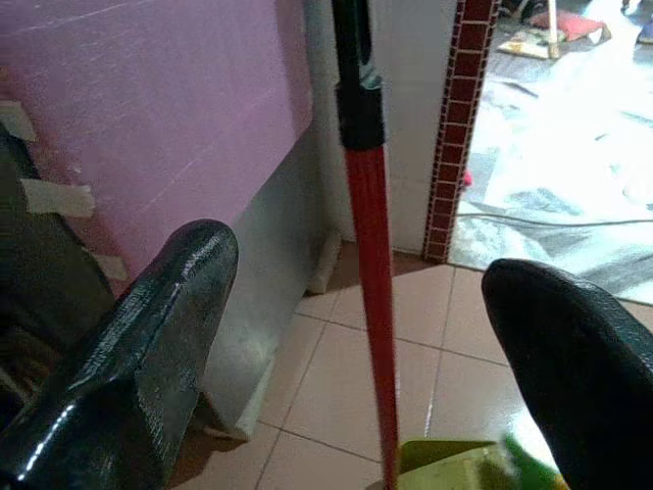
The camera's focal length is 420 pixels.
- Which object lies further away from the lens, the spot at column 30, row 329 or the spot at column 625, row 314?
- The spot at column 30, row 329
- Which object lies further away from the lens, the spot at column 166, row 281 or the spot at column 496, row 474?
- The spot at column 496, row 474
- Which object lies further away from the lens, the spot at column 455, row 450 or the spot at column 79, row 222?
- The spot at column 455, row 450
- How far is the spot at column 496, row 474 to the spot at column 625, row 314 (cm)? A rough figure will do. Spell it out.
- Eighty-seven centimetres
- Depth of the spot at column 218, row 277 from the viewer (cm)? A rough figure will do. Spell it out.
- Nine centimetres
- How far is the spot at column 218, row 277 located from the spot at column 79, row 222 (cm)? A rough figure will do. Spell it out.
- Forty centimetres
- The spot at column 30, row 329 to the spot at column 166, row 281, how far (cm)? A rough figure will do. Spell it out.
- Eighty-eight centimetres
